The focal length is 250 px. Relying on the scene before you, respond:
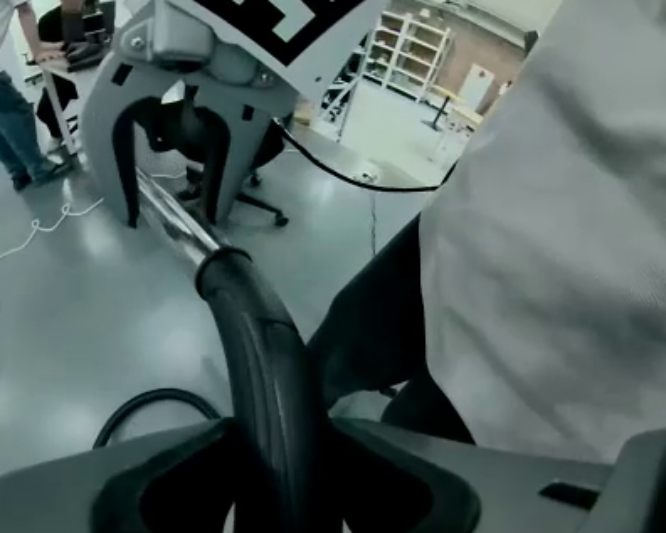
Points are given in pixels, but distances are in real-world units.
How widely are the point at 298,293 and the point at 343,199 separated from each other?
0.808m

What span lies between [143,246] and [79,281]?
331 millimetres

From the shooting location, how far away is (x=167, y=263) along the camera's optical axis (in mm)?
961

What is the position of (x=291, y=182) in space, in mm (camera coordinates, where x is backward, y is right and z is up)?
(-1597, -252, 543)

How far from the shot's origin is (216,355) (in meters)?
0.807

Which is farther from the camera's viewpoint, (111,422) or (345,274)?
(345,274)

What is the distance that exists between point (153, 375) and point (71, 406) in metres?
0.330

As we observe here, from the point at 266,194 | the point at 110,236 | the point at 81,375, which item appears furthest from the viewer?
the point at 266,194

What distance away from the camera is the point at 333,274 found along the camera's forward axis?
3.988ft

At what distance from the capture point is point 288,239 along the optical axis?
4.144 ft

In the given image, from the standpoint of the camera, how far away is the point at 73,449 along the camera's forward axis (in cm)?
42.4

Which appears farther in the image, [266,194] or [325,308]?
[266,194]

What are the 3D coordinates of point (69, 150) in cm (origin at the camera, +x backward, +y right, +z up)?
(-121.6, -186.9, 95.1)

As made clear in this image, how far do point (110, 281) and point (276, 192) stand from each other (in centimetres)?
102.0

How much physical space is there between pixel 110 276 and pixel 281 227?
85.1 centimetres

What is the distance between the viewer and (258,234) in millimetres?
1221

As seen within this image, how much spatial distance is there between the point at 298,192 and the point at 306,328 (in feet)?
2.960

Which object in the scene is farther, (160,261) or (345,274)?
(345,274)

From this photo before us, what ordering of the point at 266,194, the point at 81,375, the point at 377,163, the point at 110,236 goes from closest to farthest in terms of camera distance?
the point at 81,375 → the point at 110,236 → the point at 266,194 → the point at 377,163

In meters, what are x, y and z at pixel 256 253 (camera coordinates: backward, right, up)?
(-1.146, -0.352, 0.067)

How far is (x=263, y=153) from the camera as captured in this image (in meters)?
0.876

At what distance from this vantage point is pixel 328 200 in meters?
1.578

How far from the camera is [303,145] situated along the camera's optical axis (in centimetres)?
198.4
